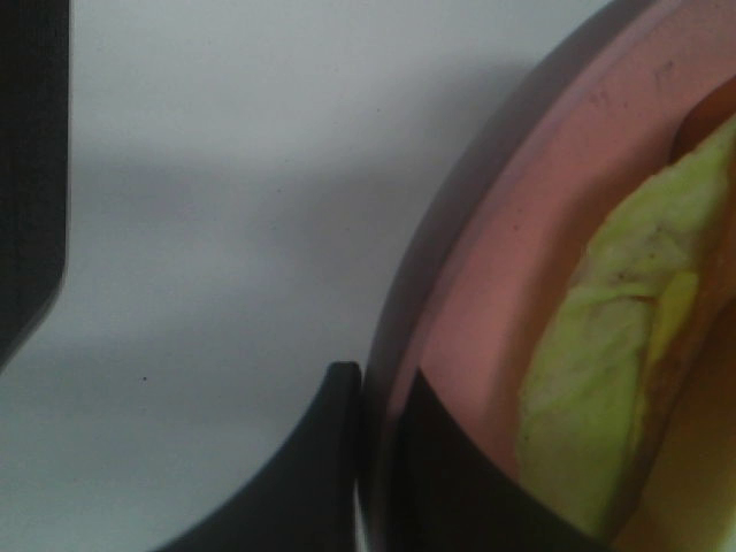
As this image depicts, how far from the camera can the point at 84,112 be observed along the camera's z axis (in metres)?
0.192

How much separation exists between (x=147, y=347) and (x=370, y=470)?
0.518ft

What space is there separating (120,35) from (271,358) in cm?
13.6

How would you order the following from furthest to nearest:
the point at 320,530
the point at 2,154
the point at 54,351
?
1. the point at 54,351
2. the point at 2,154
3. the point at 320,530

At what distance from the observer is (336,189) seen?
232 millimetres

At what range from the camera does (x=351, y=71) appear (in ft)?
0.719

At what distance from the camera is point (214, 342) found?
0.774 ft

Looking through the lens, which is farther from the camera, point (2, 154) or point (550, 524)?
point (2, 154)

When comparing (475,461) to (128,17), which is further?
(128,17)

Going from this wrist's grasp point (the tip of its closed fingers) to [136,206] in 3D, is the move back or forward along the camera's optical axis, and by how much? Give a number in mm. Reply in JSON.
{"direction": "forward", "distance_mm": 87}

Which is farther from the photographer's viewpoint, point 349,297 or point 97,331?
point 349,297

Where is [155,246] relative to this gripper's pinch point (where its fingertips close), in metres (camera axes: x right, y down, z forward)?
(-0.079, -0.034, 0.094)

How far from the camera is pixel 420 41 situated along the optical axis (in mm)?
225

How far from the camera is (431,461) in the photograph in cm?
7.9

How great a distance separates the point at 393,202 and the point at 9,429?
17.2 cm

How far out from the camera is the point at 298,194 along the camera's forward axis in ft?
0.744

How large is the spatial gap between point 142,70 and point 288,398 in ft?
0.481

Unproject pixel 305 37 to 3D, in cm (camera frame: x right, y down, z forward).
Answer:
(-2.3, -7.8, 20.9)

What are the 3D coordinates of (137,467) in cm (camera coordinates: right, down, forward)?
(-9.5, 8.9, 24.1)

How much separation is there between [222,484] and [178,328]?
8.0cm

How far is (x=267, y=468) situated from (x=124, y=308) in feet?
0.527

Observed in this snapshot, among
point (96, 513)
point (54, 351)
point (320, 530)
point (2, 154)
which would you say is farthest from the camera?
point (96, 513)

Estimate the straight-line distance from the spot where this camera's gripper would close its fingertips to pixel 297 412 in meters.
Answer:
0.151

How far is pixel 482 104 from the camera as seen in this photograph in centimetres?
24.4

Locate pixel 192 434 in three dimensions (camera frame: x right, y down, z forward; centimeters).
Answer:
(-7.4, 7.7, 24.5)

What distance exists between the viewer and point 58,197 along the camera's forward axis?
0.198 meters

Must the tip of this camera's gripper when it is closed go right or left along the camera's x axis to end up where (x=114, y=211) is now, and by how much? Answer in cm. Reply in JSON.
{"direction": "left", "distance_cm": 9.0}
